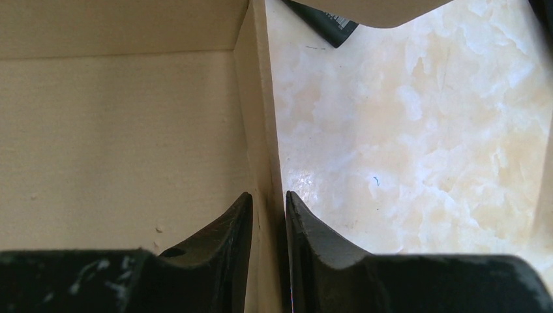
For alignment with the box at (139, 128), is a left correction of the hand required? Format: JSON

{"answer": true}

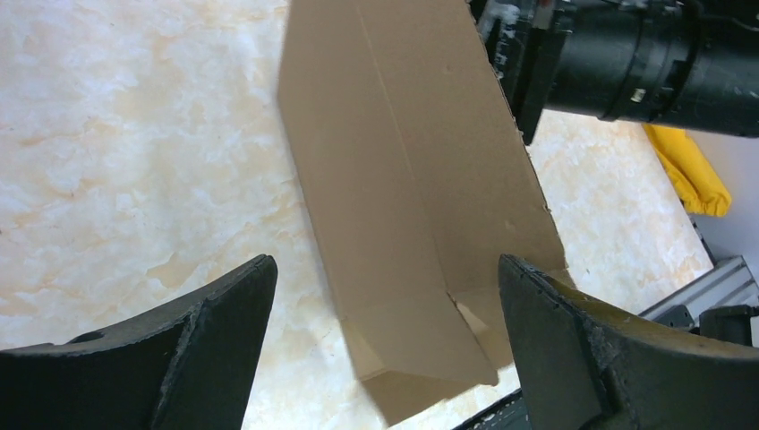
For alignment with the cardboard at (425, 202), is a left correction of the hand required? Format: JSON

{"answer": false}

